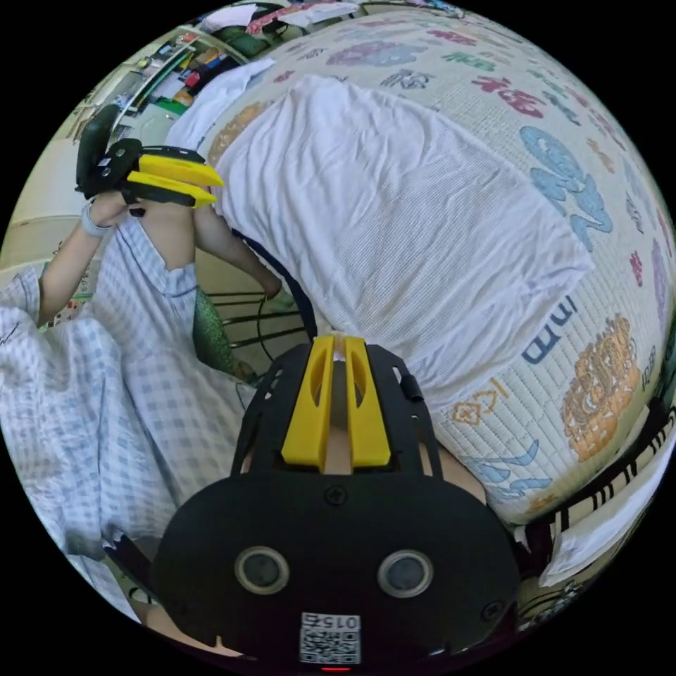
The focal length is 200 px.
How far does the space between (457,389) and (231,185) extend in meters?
0.384

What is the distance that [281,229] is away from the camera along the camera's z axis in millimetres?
200

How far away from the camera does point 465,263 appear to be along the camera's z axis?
0.137m

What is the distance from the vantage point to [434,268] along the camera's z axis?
147mm

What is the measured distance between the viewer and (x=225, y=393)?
7.72 inches

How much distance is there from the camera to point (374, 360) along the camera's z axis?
0.317ft

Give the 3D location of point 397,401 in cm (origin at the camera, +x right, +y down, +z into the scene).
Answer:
(2.5, 2.4, 7.6)

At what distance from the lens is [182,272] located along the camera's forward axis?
0.750 ft

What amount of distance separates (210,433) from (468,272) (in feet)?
0.897

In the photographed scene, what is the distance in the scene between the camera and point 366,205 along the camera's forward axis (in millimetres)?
158

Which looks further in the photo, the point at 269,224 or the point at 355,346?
the point at 269,224

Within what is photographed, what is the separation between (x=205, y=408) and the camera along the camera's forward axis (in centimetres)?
16.9

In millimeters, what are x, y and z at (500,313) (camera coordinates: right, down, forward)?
(138, -24, 132)

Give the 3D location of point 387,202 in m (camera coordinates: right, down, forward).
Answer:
(0.047, -0.126, 0.151)

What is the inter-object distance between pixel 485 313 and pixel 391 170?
0.157m

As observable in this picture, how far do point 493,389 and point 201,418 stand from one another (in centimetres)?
27.7

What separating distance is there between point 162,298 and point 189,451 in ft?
0.632

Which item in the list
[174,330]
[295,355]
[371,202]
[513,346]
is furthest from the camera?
[174,330]

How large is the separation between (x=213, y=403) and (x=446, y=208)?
11.40 inches

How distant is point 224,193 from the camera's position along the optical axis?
22.7 centimetres

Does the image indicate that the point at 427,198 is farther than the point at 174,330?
No

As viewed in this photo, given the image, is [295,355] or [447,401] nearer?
[295,355]

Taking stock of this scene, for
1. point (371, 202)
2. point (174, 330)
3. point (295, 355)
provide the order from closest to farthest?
1. point (295, 355)
2. point (371, 202)
3. point (174, 330)
